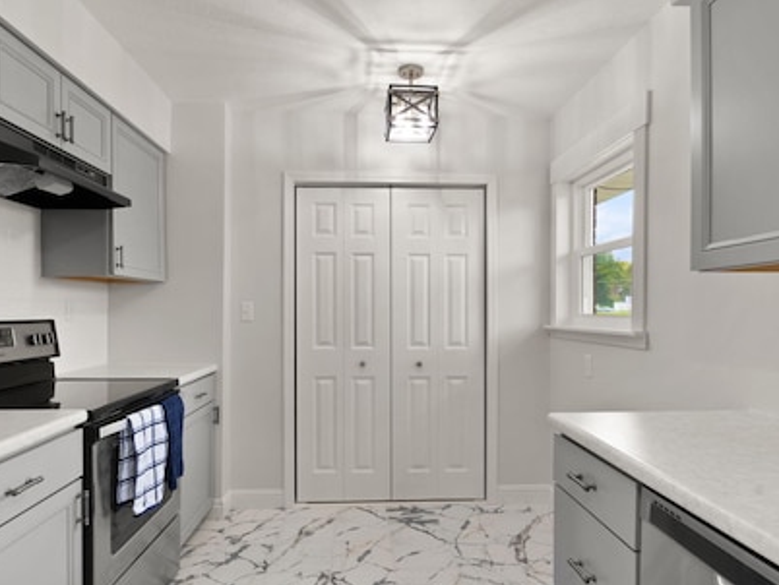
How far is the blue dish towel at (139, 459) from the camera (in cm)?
206.4
